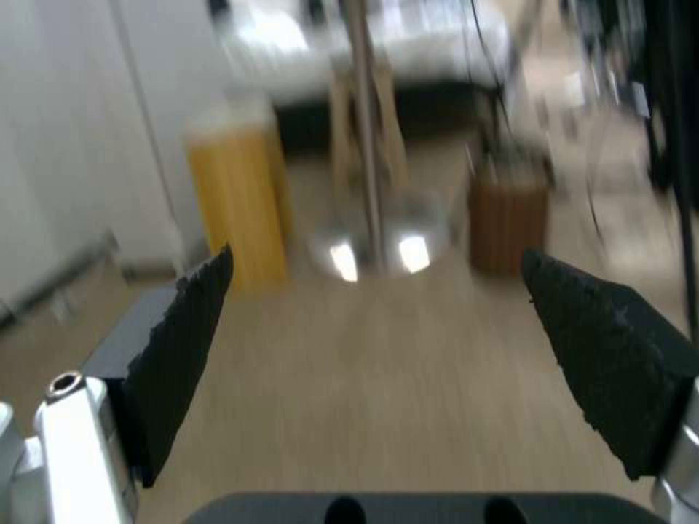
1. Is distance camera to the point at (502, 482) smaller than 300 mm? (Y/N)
N
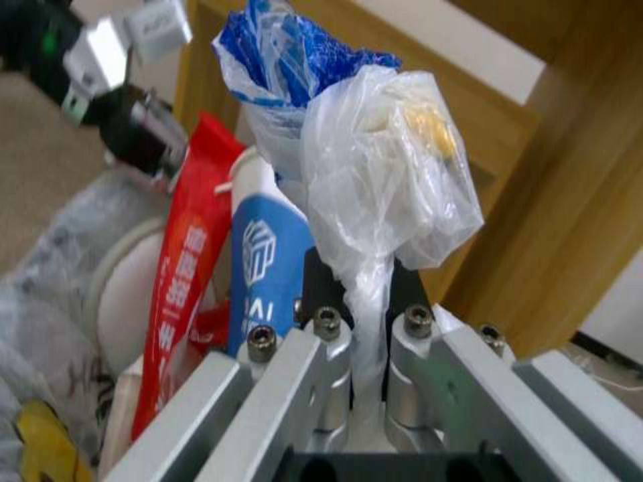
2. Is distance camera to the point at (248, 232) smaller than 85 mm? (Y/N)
N
